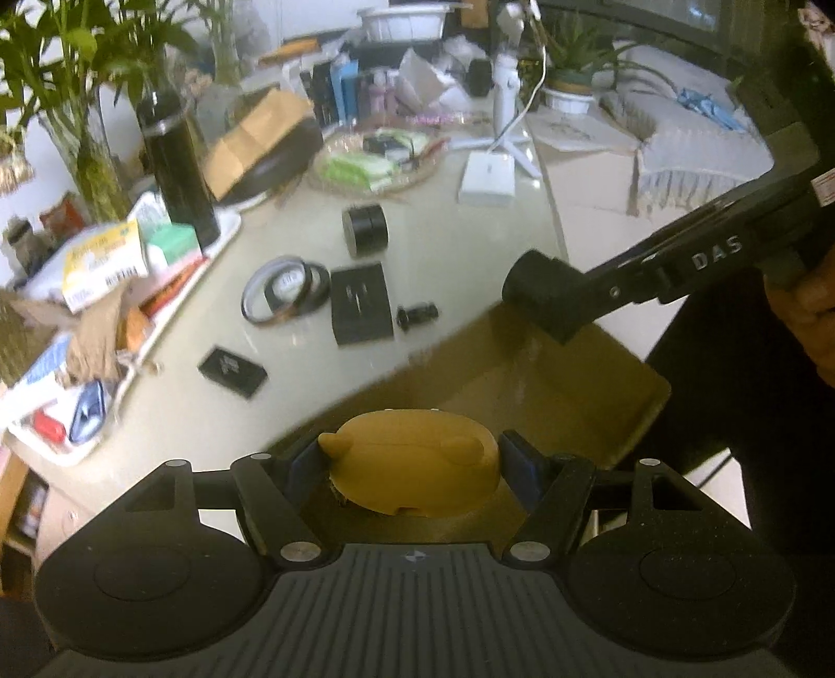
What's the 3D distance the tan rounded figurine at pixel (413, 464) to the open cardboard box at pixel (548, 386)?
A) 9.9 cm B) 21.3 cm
B
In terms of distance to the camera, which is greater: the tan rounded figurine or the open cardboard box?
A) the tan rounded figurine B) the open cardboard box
B
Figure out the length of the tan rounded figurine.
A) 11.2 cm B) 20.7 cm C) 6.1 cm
C
